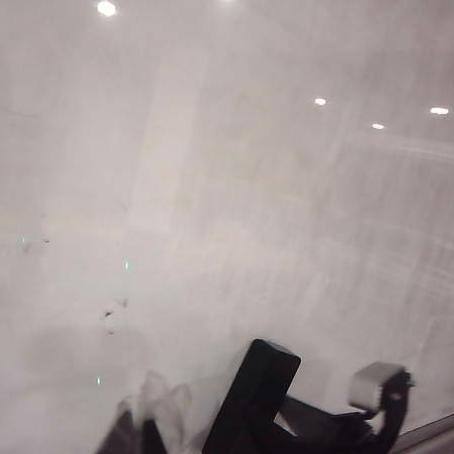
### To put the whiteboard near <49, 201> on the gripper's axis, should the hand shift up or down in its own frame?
Move down.

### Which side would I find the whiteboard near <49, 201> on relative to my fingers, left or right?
Should be left.

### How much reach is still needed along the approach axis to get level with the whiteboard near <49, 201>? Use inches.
7.3 inches in the pointing direction.

